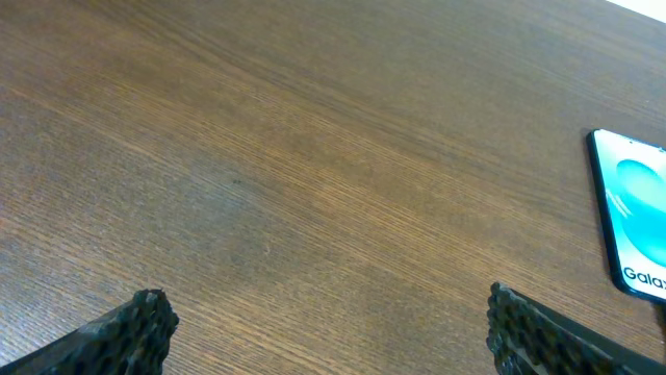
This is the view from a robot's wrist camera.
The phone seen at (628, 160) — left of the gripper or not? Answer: no
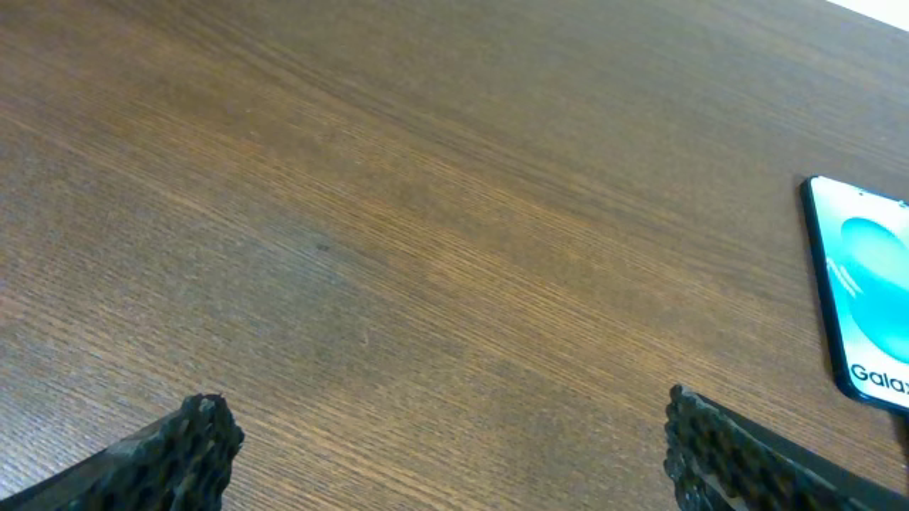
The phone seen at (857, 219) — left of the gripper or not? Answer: no
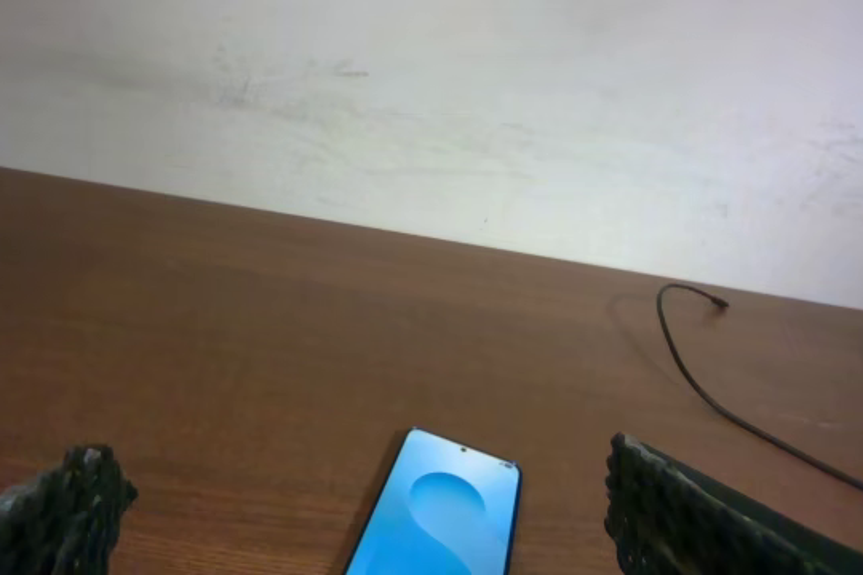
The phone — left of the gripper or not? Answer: no
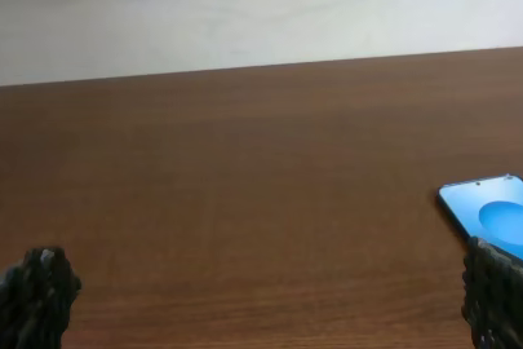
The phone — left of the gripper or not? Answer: no
